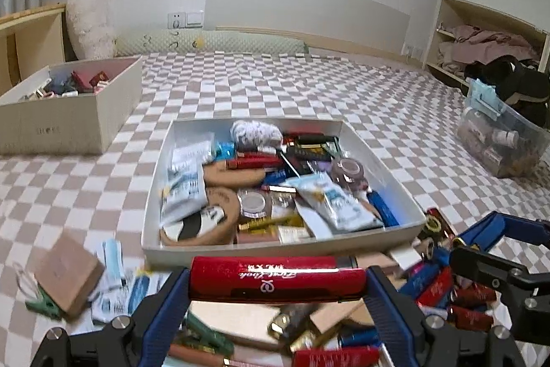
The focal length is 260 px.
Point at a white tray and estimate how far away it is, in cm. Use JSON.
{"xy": [277, 247], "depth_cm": 22.8}
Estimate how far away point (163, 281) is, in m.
0.206
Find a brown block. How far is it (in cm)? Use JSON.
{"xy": [68, 277], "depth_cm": 17.6}
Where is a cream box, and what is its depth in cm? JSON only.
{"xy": [64, 120], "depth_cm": 31.4}
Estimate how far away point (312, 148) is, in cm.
43.9
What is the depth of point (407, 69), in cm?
122.8
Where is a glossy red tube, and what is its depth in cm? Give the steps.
Location: (278, 278)
Endpoints: (277, 303), (278, 257)
Size in pixels = sqrt((278 - 277)**2 + (303 - 257)**2) = 46 px
Actual size ~ 2.1 cm
Distance = focal length * actual size / size in pixels = 260 * 2.1 / 46 = 11.9 cm
